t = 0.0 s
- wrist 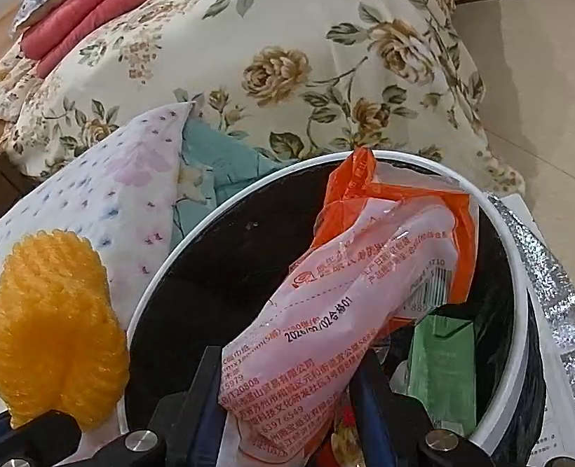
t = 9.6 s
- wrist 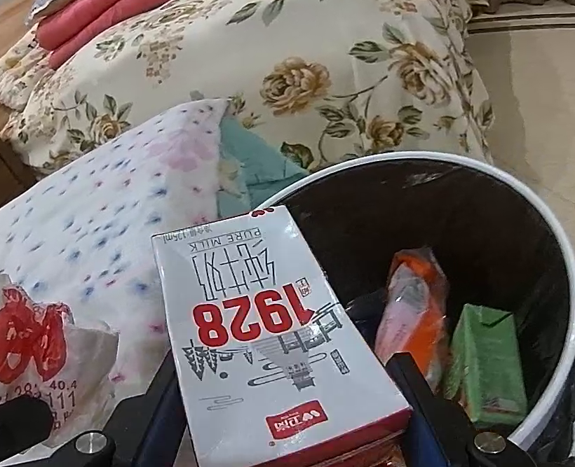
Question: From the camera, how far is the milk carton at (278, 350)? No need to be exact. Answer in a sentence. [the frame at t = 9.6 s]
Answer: The milk carton at (278, 350) lies at roughly 10 cm from the camera.

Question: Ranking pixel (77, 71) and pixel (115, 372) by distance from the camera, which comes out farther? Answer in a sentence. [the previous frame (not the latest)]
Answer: Of the two, pixel (77, 71) and pixel (115, 372), the farther is pixel (77, 71).

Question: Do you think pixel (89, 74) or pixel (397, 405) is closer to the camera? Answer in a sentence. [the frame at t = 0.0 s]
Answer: Comparing how far pixel (89, 74) and pixel (397, 405) are from the camera, the nearer is pixel (397, 405).

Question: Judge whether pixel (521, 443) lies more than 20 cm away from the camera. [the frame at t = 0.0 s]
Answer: no

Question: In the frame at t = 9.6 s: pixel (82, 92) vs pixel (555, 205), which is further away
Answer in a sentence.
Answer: Looking at pixel (82, 92) and pixel (555, 205), the one further back is pixel (82, 92).

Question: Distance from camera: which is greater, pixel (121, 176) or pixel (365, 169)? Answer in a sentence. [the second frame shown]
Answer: Checking pixel (121, 176) against pixel (365, 169), the farther from the camera turns out to be pixel (121, 176).

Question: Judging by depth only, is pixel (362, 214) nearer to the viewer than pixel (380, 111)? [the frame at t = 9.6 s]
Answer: yes

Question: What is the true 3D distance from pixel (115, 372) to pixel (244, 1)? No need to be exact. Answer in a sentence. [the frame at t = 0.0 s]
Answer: Pixel (115, 372) and pixel (244, 1) are 81 cm apart.

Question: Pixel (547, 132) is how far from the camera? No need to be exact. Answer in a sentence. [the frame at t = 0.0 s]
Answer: The image puts pixel (547, 132) at a depth of 78 cm.

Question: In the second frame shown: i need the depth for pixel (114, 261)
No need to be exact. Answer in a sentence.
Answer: The camera sees pixel (114, 261) at a depth of 26 cm.

